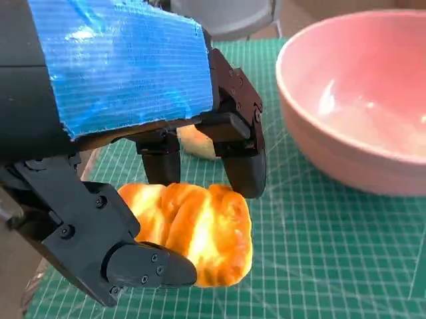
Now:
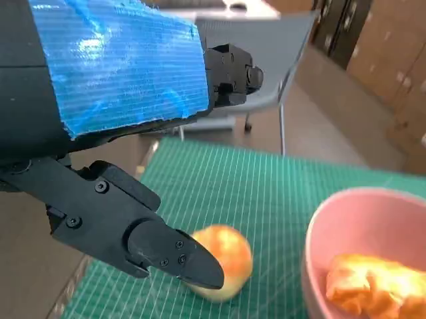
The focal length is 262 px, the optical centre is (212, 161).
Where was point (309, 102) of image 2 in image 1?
[311, 18]
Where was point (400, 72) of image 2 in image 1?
out of view
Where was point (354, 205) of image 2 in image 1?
[345, 36]
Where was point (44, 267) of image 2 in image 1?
hidden
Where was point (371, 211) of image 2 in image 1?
[365, 38]
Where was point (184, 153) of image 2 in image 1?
hidden
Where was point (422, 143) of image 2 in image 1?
out of view
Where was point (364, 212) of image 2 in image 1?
[357, 42]
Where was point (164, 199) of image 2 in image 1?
hidden
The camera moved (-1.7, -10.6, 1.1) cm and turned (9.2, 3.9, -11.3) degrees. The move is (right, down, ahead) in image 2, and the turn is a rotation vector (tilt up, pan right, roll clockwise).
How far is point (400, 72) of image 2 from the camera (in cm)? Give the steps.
In image 1: out of view, so can't triangulate
Depth ≈ 186.6 cm
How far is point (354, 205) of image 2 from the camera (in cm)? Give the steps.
In image 1: (345, 36)
Lens distortion: small
With the camera's turn undone = (345, 36) rotated by (-9.2, -3.9, 11.3) degrees = (333, 111)
Disparity in y = 111 − 205 = -94 px
Pixels from centre = 111 − 161 = -50 px
Depth = (focal length × move down − pixels from centre × move ahead) ÷ disparity = (262 × (-10.6) − (-50) × 1.1) ÷ (-94) = (-2777.2 − (-55)) ÷ (-94) = -2722.2 ÷ (-94) = 29.0 cm
